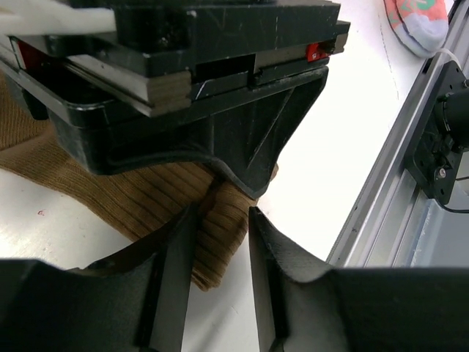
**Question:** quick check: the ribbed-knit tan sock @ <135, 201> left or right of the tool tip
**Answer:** left

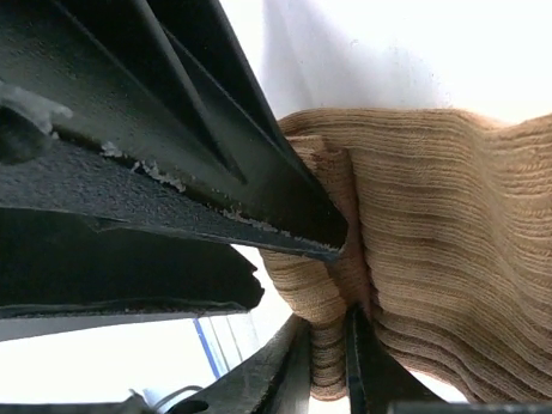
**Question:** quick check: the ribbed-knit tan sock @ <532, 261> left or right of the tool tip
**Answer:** right

